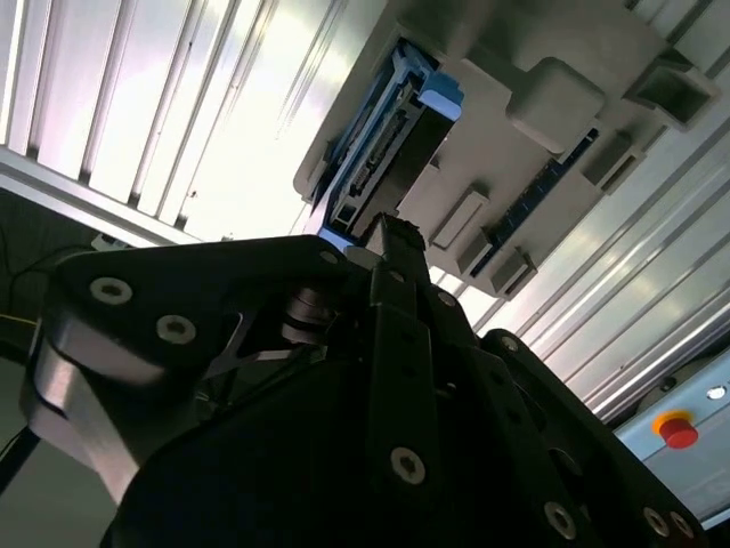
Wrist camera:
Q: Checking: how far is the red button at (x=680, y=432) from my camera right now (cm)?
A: 41.6
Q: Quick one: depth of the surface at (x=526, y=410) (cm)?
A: 8.7
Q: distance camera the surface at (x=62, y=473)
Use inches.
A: 61.1
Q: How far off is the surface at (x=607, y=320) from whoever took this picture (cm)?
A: 42.2
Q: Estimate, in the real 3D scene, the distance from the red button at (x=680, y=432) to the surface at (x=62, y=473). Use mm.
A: 1839
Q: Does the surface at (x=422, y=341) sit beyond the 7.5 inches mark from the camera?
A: no
